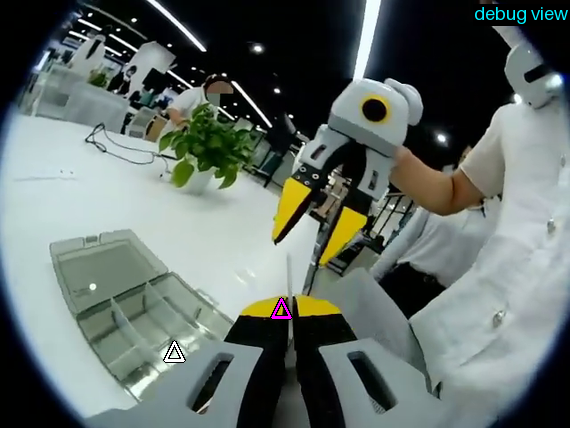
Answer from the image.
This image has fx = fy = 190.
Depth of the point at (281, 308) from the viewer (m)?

0.09m.

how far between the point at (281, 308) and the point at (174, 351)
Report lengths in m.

0.17m.

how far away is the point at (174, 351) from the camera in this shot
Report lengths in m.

0.14m.

